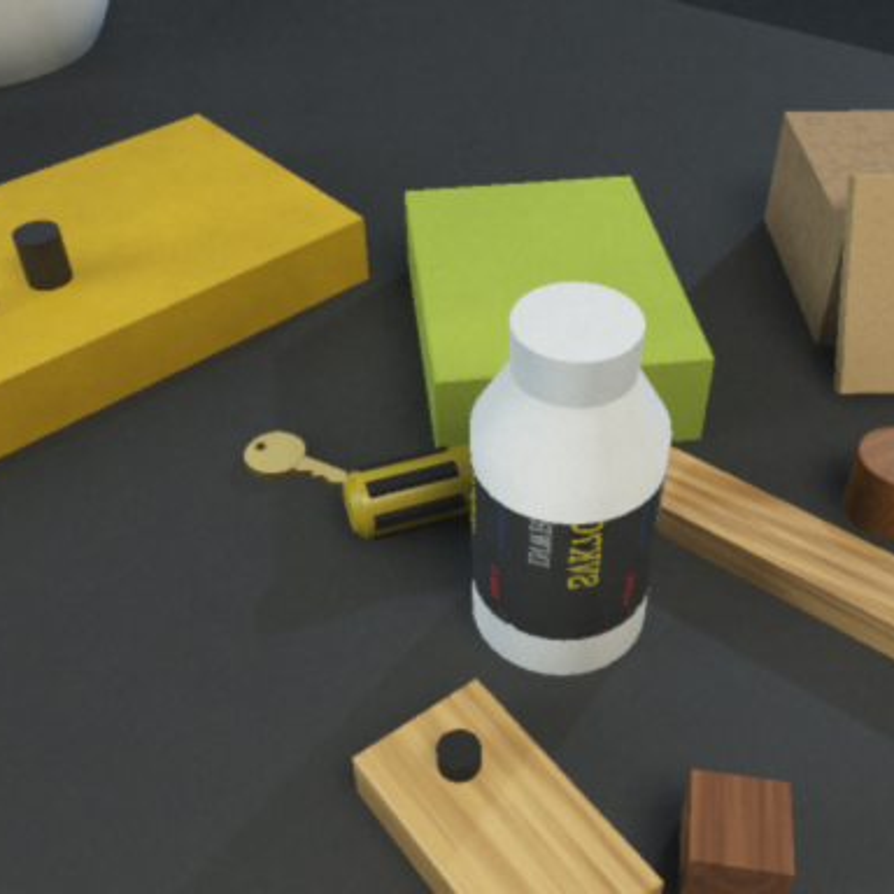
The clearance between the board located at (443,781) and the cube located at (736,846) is 0.2 inches.
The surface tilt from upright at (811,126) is 90 deg.
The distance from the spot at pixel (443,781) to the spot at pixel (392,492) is 3.6 inches.
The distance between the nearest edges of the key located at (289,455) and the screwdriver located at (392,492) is 0.4 inches.
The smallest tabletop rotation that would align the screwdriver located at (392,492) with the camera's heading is 73 deg.
